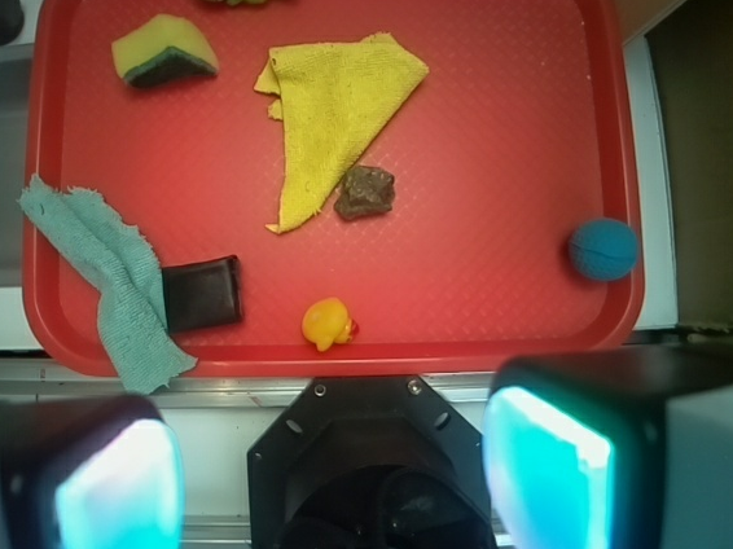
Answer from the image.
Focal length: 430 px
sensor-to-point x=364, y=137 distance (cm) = 28
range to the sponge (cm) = 25
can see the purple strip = No
